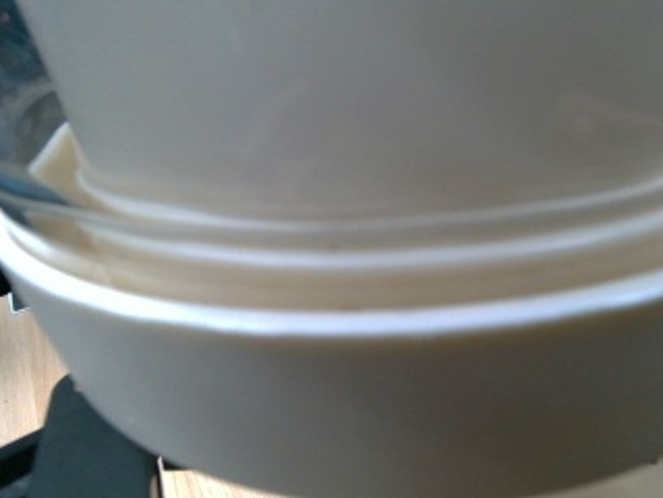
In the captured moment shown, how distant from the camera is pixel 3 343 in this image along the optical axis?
0.337 meters

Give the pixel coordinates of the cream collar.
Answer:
(384, 405)

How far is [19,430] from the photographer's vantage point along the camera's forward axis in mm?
263

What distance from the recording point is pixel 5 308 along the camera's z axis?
14.81 inches

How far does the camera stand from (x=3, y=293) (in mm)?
391

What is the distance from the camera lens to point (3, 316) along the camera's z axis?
0.367 metres
